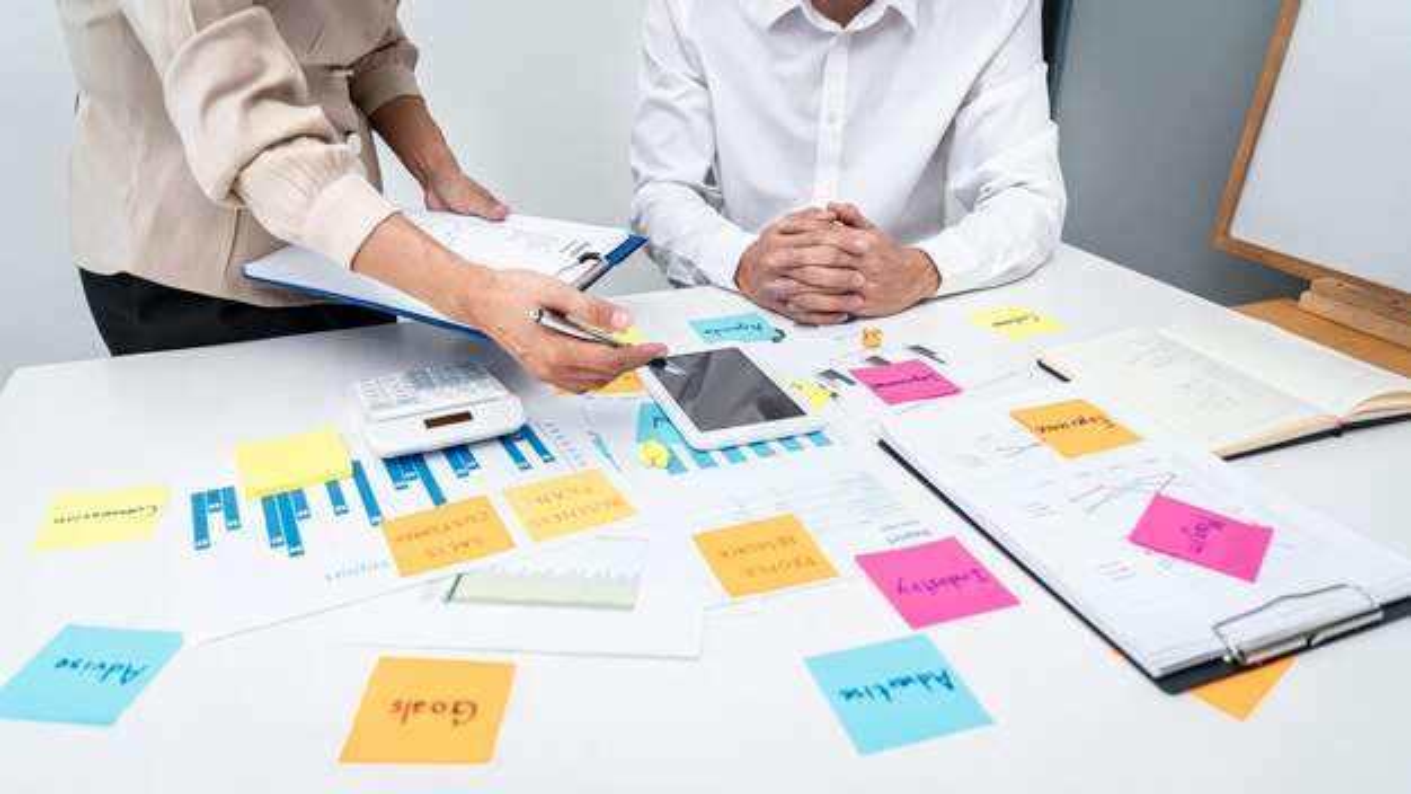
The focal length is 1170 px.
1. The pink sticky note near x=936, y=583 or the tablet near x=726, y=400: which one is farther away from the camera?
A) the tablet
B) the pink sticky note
A) the tablet
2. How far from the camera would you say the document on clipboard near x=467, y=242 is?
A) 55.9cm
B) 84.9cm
B) 84.9cm
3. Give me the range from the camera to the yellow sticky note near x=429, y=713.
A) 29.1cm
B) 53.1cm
B) 53.1cm
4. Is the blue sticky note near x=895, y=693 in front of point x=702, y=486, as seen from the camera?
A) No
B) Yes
B) Yes
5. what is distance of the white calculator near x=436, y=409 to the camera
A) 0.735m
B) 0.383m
A) 0.735m
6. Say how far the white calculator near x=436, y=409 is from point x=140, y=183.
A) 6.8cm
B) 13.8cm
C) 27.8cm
C) 27.8cm
